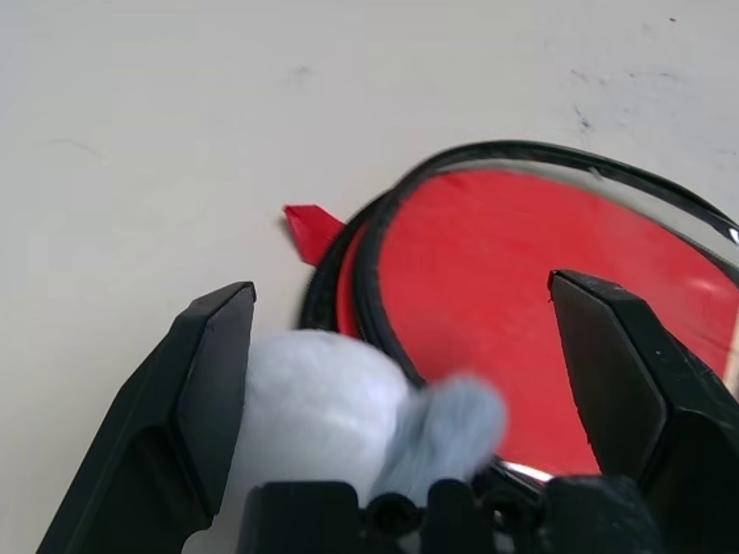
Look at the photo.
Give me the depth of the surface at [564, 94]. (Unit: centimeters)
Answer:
The camera is 33.9 cm from the surface at [564, 94].
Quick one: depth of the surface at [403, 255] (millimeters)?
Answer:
It's about 215 mm away.
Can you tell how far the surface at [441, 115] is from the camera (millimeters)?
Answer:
Its depth is about 300 mm.
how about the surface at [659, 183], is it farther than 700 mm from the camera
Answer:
no
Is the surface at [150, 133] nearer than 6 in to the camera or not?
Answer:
no
